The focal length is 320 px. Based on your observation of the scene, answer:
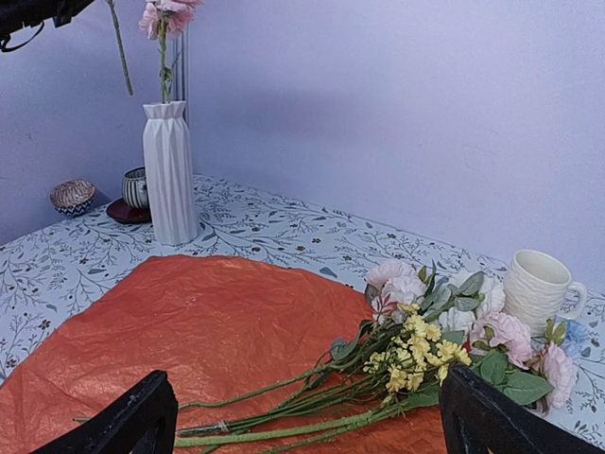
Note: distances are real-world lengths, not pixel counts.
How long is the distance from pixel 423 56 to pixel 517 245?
1.223ft

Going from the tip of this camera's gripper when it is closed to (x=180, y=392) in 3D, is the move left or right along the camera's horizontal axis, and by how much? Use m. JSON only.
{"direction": "left", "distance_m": 0.120}

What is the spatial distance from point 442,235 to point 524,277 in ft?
0.815

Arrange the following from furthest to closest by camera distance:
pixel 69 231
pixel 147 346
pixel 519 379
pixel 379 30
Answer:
pixel 69 231 > pixel 379 30 > pixel 147 346 > pixel 519 379

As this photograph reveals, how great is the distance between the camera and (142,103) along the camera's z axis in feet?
2.467

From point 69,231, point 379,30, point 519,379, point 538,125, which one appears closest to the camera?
point 519,379

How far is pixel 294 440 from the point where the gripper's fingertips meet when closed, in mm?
188

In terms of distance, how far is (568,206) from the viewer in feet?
1.357

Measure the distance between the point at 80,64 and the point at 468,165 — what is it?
85.8 centimetres

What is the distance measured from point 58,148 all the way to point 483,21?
908 mm

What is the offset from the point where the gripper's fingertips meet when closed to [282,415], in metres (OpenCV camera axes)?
(-0.020, 0.108, 0.145)

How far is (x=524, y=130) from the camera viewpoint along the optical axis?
0.424m

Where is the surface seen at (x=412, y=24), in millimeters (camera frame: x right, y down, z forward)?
(190, -351, 465)

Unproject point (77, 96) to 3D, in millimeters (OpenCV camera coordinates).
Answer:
(-538, -307, 589)

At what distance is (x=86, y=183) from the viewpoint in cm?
66.7

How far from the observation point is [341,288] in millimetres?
416

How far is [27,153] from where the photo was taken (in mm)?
527

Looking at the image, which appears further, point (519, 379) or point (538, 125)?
point (538, 125)

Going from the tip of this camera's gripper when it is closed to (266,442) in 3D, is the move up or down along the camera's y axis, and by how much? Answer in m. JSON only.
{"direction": "down", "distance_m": 0.129}

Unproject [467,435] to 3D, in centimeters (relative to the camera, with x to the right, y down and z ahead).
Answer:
(5.0, 6.4, 7.5)

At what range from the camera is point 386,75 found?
52.9 centimetres

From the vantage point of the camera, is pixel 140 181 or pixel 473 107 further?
pixel 140 181

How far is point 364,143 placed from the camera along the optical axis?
0.603m

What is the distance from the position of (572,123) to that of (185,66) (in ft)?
3.031

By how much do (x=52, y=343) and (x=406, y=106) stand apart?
64.6cm

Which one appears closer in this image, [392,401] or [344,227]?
[392,401]

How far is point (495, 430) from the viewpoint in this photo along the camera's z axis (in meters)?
0.061
